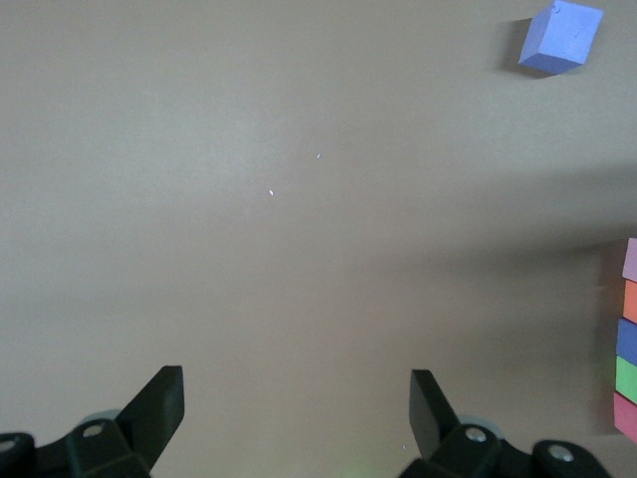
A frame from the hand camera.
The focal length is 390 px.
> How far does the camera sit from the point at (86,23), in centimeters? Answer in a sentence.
In camera coordinates, the point at (86,23) has a depth of 54.8 centimeters.
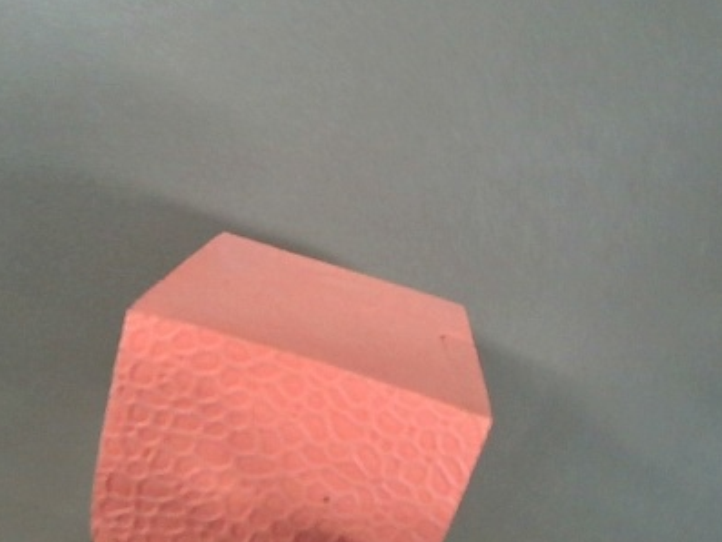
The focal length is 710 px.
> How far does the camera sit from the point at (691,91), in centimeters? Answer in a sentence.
In camera coordinates, the point at (691,91) has a depth of 22.3 centimeters.
